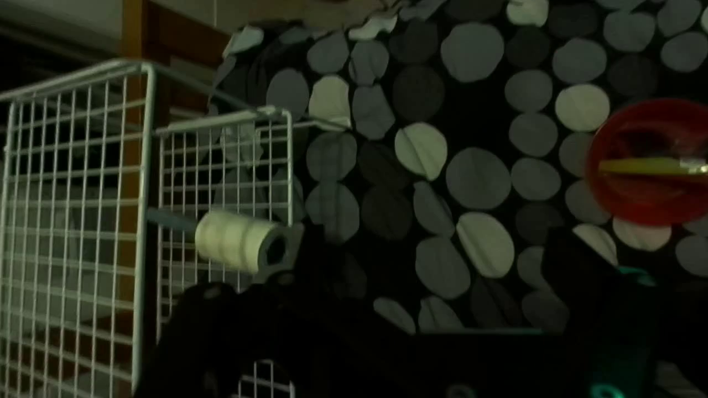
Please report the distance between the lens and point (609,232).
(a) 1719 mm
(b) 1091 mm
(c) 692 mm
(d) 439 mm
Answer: (d)
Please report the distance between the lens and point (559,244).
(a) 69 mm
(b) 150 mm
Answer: (b)
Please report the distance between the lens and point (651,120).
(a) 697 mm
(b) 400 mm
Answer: (b)
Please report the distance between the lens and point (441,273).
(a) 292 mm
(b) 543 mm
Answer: (b)
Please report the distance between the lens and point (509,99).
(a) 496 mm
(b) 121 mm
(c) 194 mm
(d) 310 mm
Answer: (a)
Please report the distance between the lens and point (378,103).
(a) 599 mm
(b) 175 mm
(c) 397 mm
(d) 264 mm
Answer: (a)
